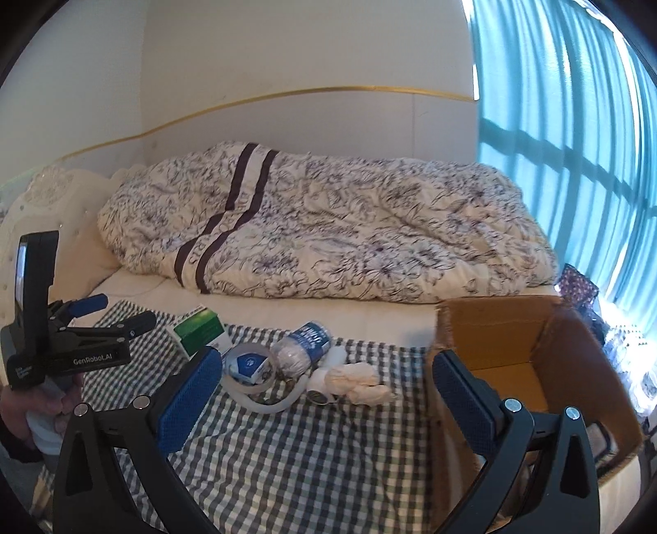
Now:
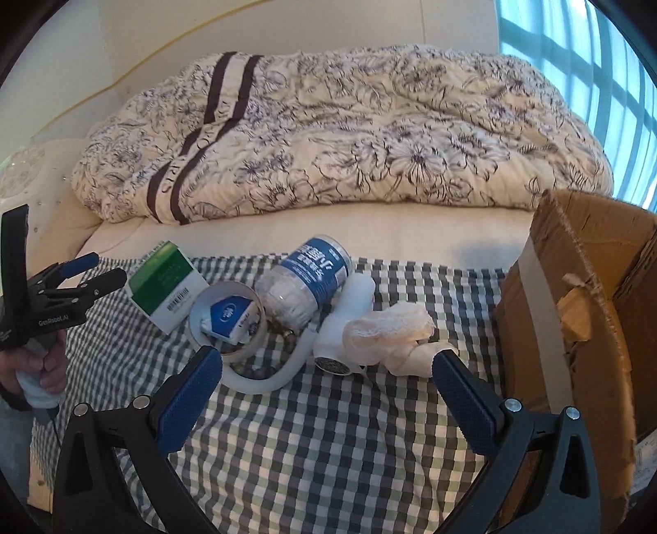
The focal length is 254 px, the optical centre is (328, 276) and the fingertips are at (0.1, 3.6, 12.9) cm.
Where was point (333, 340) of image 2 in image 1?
[318, 381]
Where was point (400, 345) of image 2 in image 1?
[357, 385]
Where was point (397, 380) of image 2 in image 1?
[356, 407]
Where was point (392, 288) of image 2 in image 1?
[357, 357]
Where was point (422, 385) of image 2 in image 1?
[371, 412]
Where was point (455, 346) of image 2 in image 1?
[393, 391]
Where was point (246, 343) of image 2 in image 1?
[260, 383]
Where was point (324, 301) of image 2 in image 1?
[314, 361]
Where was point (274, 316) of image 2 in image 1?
[280, 368]
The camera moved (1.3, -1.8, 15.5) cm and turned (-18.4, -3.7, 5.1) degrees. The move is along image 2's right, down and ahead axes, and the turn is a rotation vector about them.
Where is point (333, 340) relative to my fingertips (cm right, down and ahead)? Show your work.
In image 1: (318, 381)
Lens distortion: too large to triangulate
Depth by eye ~ 19.3 cm
Right of the camera = (x - centre x) * depth / focal length = (333 - 328) * 19.3 / 254 = 0.4 cm
Down from the camera = (y - centre y) * depth / focal length = (340 - 276) * 19.3 / 254 = 4.9 cm
From the fingertips = (right, down, depth) - fingertips = (0.4, 4.9, 19.3) - (0.1, 3.6, 12.9) = (0.3, 1.3, 6.4) cm
If I closed now, would that point be between the fingertips? no
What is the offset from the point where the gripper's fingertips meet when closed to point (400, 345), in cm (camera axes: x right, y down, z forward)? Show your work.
In image 1: (357, 385)
Lens distortion: too large to triangulate
Depth by eye ~ 17.3 cm
Right of the camera ~ 5.2 cm
Down from the camera ~ 5.0 cm
From the fingertips = (right, down, depth) - fingertips = (5.2, 5.0, 17.3) - (0.1, 3.6, 12.9) = (5.1, 1.4, 4.4) cm
If I closed now, would that point be between the fingertips? no
